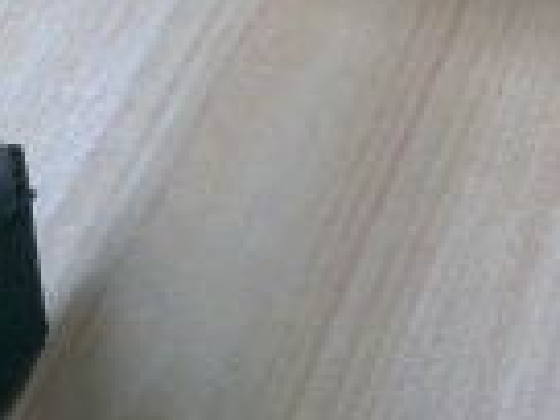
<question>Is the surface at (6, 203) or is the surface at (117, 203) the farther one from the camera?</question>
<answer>The surface at (117, 203) is farther.</answer>
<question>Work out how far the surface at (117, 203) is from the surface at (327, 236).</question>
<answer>Straight line: 0.025 m.</answer>
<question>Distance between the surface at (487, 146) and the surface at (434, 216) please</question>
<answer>About 0.012 m, straight-line.</answer>
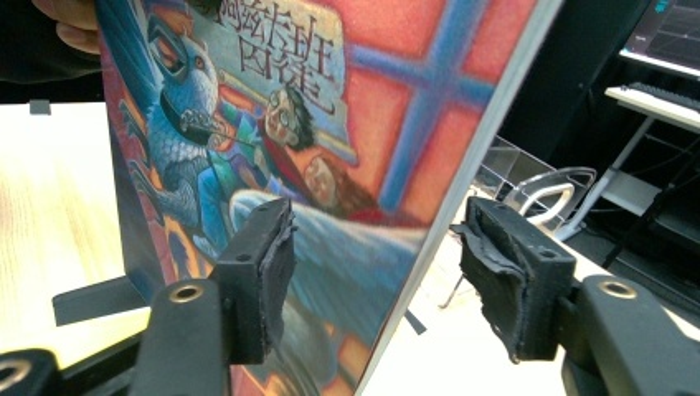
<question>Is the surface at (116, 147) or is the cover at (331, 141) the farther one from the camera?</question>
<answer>The surface at (116, 147) is farther.</answer>
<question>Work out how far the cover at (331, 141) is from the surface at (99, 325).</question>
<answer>Straight line: 0.067 m.</answer>
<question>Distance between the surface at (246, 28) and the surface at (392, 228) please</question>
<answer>About 0.075 m, straight-line.</answer>
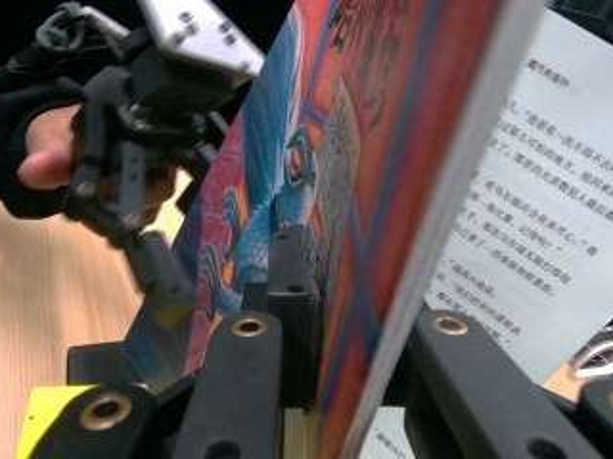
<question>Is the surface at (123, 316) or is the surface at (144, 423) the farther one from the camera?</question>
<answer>The surface at (123, 316) is farther.</answer>
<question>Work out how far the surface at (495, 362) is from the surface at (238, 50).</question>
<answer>Straight line: 0.169 m.</answer>
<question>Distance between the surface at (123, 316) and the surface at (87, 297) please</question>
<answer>About 0.034 m, straight-line.</answer>
